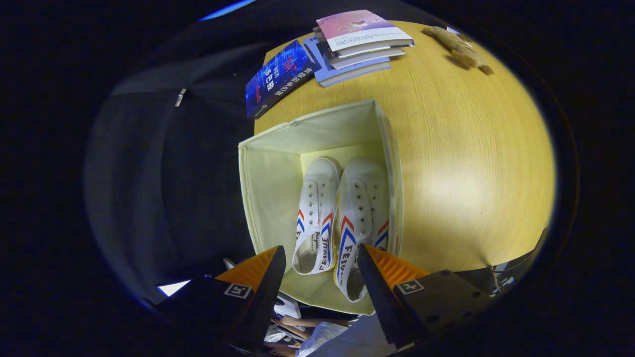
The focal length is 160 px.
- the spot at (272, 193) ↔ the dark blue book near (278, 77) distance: 338 millimetres.
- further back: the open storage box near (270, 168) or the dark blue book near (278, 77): The dark blue book.
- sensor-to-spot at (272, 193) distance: 277 millimetres.
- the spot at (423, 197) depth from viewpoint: 253 millimetres.
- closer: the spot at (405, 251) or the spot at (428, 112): The spot at (428, 112).
